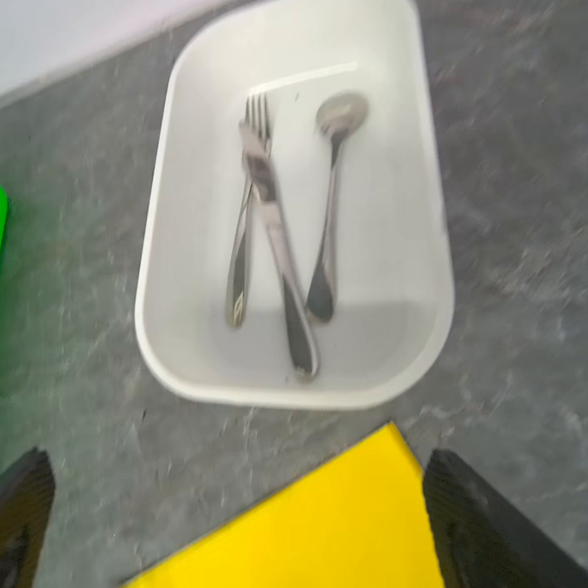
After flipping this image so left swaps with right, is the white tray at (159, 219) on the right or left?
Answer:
right
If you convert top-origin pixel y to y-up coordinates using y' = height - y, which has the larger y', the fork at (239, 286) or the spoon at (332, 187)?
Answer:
the spoon
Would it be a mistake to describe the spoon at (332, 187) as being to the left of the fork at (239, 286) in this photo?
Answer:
yes
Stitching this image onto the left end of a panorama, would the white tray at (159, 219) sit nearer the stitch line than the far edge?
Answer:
no
